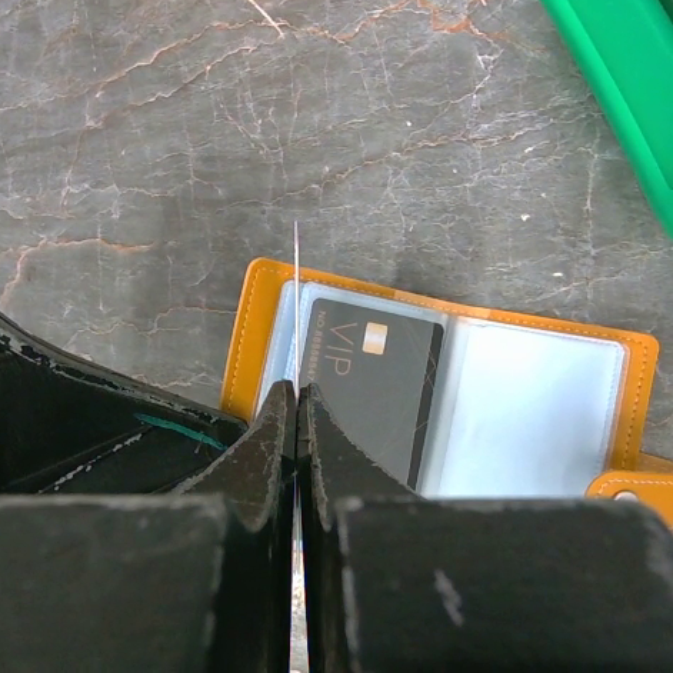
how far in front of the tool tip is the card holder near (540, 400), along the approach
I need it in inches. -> 1.0 inches
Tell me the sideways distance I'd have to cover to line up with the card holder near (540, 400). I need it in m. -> 0.087 metres right
